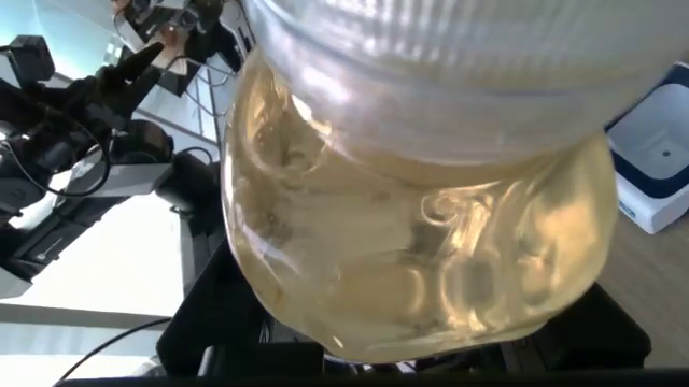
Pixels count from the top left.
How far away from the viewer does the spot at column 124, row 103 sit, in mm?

Close to 470 mm.

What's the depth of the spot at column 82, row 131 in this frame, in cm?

Roughly 46.2 cm from the viewpoint.

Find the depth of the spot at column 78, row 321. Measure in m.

I'd say 1.442 m.

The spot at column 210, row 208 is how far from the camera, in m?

Its depth is about 0.587 m.

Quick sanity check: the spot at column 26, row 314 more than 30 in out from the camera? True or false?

true

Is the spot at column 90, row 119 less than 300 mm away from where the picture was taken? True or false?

false

